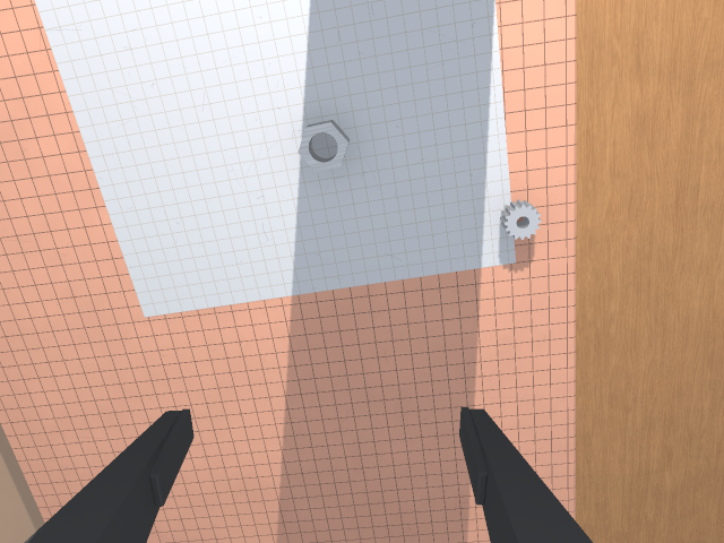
**Question:** Camera-to-spot at pixel (656, 448) range in inches?
**Answer:** The distance between the camera and the spot at pixel (656, 448) comes out to 50.1 inches.

**Question:** Which is the far one, the spot at pixel (186, 483) or the gear seen at (525, 224)?
**Answer:** Seen from the camera, of the spot at pixel (186, 483) and the gear seen at (525, 224) the further one is the spot at pixel (186, 483).

**Question:** The nut seen at (315, 158) — depth in inches?
**Answer:** In this image, the depth of the nut seen at (315, 158) is roughly 15.5 inches.

**Question:** At what distance from the camera does the spot at pixel (544, 473) appear in inches?
**Answer:** Along the camera's viewing axis, the spot at pixel (544, 473) is 19.9 inches out.

**Question:** Based on this photo, what's the distance between the nut seen at (315, 158) and the spot at pixel (186, 483) in inches?
**Answer:** Between the nut seen at (315, 158) and the spot at pixel (186, 483), the distance is 13.4 inches.

**Question:** Nearer to camera: the spot at pixel (449, 9), or the spot at pixel (337, 226)?
**Answer:** Of the spot at pixel (449, 9) and the spot at pixel (337, 226), the shallower in depth is the spot at pixel (449, 9).

**Question:** From this vantage point, how far off is the spot at pixel (451, 342) in inches?
**Answer:** Looking through the camera, the spot at pixel (451, 342) is about 18.1 inches away.

